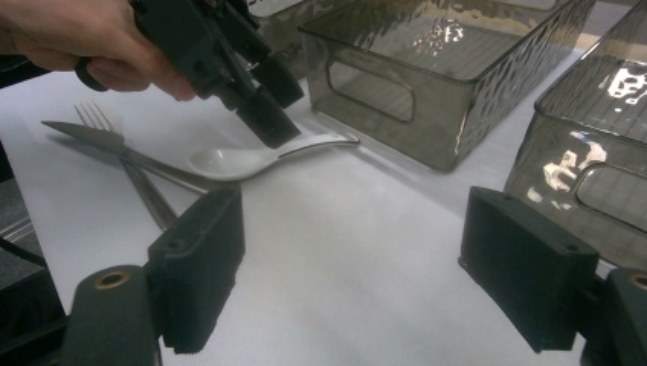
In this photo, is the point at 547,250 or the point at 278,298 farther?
the point at 278,298

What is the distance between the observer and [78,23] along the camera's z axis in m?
0.18

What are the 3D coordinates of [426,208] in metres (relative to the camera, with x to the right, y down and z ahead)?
(0.071, 0.017, 0.226)

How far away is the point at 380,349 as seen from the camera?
16.7 cm

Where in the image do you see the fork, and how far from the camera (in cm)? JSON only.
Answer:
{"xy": [103, 125], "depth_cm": 33.0}

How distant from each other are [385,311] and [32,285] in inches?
15.67

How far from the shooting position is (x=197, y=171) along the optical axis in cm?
26.1

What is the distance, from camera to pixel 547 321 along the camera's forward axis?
7.3 centimetres

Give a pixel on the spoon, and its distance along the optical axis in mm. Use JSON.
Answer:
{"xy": [252, 160], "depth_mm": 267}

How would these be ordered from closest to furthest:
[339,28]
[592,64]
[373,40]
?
[592,64] → [339,28] → [373,40]

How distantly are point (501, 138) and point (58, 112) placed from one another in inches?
17.38

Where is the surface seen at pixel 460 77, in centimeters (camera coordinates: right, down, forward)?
(13.9, -10.7, 33.4)

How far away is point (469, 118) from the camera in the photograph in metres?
0.21

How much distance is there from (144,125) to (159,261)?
0.31m

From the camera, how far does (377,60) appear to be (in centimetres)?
22.3

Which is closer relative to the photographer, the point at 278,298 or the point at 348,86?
the point at 278,298

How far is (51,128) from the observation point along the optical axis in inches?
13.24

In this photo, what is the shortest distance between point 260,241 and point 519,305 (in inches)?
6.50

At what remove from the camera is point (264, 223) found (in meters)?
0.23
